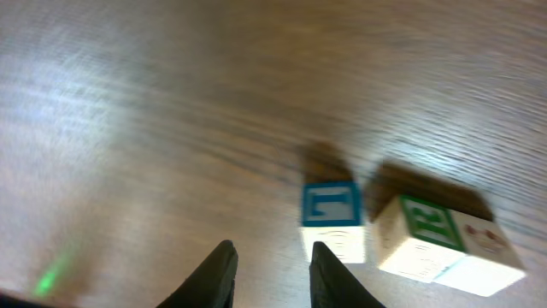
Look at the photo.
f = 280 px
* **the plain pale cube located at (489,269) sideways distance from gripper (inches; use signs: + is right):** +4.1
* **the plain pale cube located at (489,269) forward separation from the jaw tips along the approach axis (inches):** 1.0
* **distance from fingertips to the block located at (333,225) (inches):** 1.9
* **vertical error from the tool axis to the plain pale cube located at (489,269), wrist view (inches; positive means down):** +1.3
